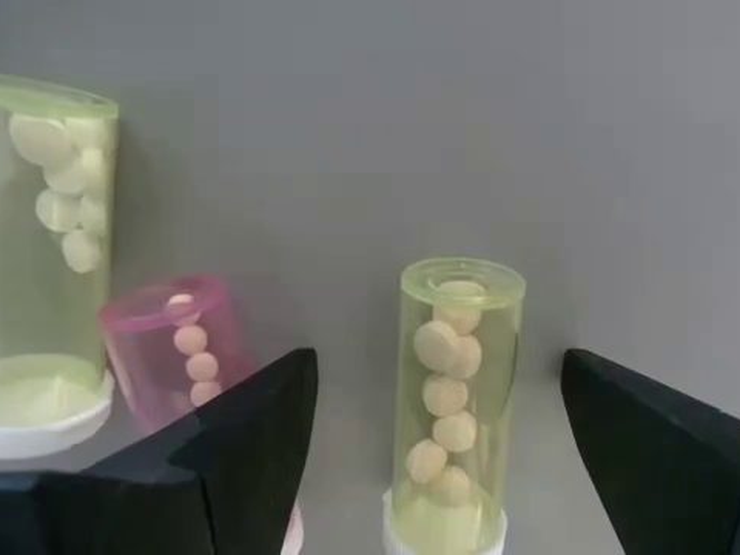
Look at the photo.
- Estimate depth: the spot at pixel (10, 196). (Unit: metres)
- about 0.086 metres
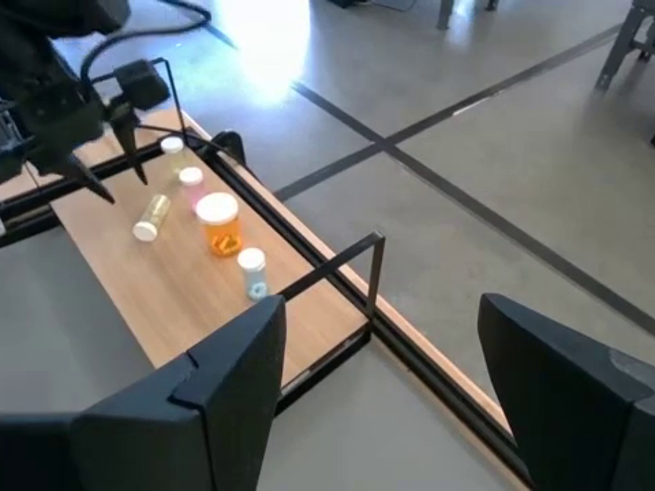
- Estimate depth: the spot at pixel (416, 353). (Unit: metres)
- about 0.473 metres
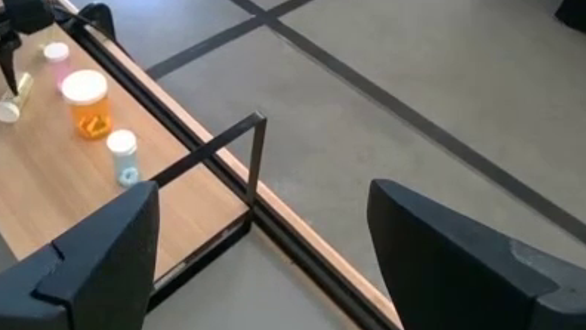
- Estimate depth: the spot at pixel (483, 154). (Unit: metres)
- about 1.774 metres
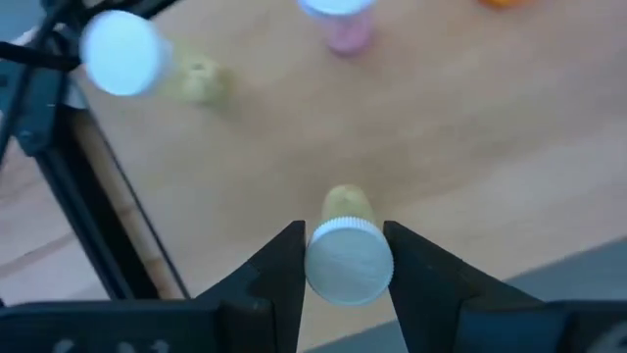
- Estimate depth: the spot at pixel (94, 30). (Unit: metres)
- about 0.102 metres
